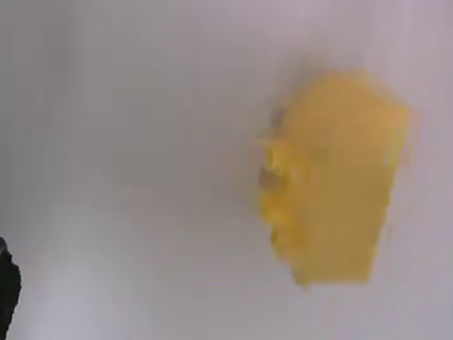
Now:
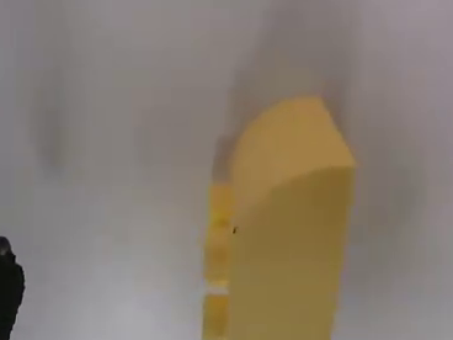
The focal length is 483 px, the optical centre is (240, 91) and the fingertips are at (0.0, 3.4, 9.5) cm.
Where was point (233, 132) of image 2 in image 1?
[284, 103]
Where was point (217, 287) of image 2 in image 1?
[280, 221]
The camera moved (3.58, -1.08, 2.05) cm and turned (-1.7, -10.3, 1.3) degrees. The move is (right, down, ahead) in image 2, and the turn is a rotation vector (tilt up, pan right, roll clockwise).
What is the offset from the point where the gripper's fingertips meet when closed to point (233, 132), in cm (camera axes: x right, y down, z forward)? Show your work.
Match in image 1: (284, 103)
Lens distortion: small
Without the rotation = (284, 103) rotated by (1.7, 10.3, -1.3) degrees = (374, 87)
Disparity in x = 374 - 233 = 141 px
Pixels from centre = 374 - 240 = 134 px
Depth = (focal length * move right - pixels from centre * move ahead) / disparity = (483 * 3.58 - 134 * 2.05) / 141 = (1729.14 - 274.7) / 141 = 1454.44 / 141 = 10.3 cm
Right of the camera = (x - centre x) * depth / focal length = (233 - 240) * 10.3 / 483 = -0.1 cm
Down from the camera = (y - centre y) * depth / focal length = (132 - 91) * 10.3 / 483 = 0.9 cm
Offset = (right, down, depth) - fingertips = (-0.1, 0.9, 10.3) - (0.0, 3.4, 9.5) = (-0.1, -2.5, 0.8) cm
Between the fingers? no
